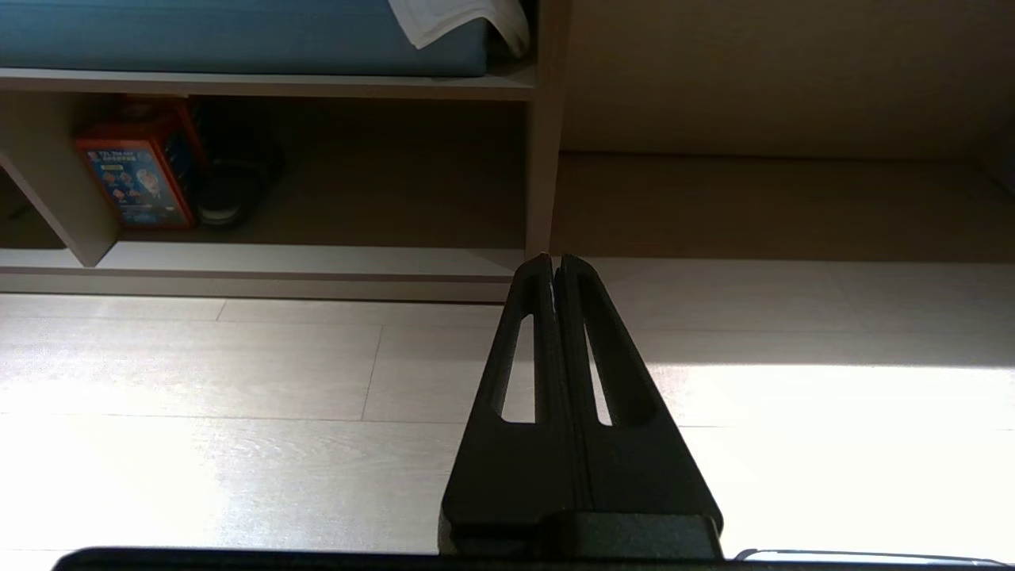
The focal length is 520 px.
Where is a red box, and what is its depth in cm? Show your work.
Location: (135, 149)
Edges: (106, 197), (190, 150)
Size in the image = √((190 − 106)² + (197 − 150)²) = 96 px
Physical size ≈ 16.8 cm
Depth = focal length × physical size ÷ size in the image = 520 × 16.8 ÷ 96 = 91.0 cm
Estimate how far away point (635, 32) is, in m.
1.100
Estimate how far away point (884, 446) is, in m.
0.795
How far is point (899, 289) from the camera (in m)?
1.015
